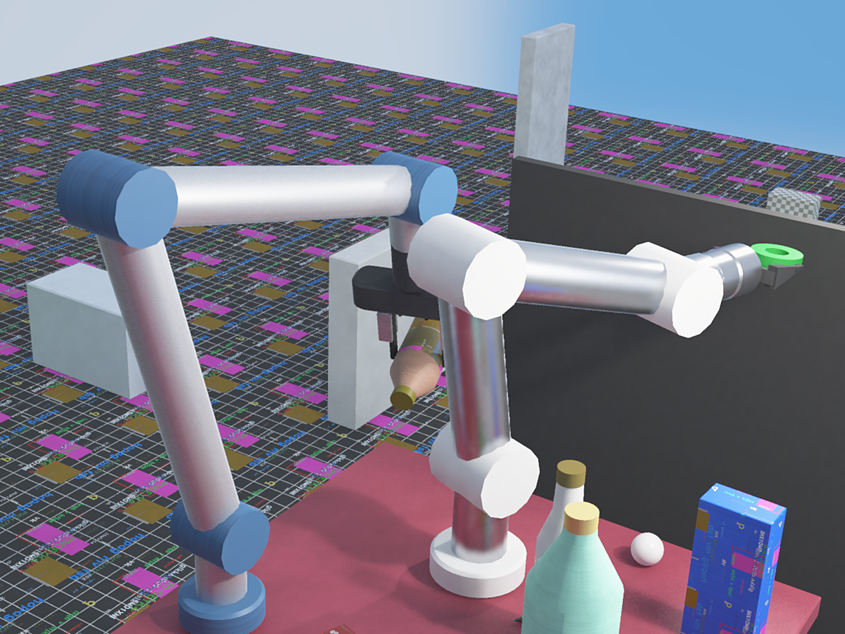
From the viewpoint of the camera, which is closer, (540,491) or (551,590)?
(551,590)

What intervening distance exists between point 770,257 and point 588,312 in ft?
1.24

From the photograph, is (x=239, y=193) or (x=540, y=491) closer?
(x=239, y=193)

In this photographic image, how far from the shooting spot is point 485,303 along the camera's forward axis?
1375 mm

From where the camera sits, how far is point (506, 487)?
1.50 metres

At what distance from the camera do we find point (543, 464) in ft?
7.16

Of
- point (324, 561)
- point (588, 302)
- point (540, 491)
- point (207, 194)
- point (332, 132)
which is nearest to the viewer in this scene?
point (207, 194)

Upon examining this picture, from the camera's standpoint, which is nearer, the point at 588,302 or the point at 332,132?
the point at 588,302

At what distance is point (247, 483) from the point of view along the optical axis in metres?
3.10

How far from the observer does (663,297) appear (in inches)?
60.39

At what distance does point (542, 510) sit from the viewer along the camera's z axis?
1730 mm

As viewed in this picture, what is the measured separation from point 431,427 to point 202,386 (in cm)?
208.0

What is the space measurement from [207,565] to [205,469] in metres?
0.14

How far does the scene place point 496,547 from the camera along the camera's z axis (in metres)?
1.55

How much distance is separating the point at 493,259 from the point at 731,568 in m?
0.43

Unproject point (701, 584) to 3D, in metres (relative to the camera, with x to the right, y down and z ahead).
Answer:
(0.310, 0.297, 1.458)

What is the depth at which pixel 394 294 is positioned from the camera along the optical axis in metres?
1.60

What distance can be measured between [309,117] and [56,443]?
309.2 cm

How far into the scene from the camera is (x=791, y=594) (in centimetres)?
157.9

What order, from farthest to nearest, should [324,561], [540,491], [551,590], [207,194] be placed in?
1. [540,491]
2. [324,561]
3. [207,194]
4. [551,590]

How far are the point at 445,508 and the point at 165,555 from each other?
1262 millimetres

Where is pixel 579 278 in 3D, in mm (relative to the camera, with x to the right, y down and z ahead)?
(174, -43, 1456)

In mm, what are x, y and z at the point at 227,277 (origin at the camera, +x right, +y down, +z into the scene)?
(-629, -126, 4246)
